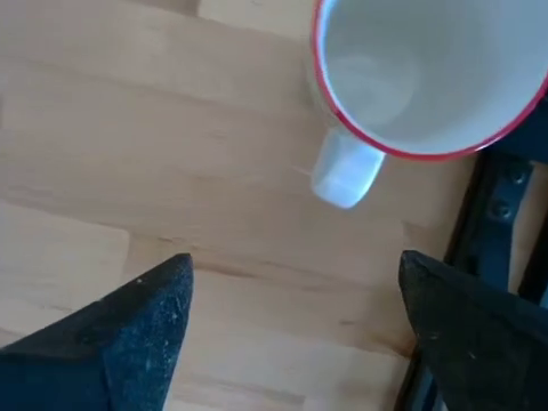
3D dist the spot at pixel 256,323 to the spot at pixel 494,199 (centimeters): 17.2
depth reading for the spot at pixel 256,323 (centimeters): 26.3
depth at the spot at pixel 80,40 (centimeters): 22.9
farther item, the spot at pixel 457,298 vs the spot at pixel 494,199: spot at pixel 494,199
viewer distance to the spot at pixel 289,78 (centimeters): 23.0
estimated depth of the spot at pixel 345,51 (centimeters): 22.5
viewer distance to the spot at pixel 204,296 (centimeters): 26.0
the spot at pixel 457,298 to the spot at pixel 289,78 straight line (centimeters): 18.1
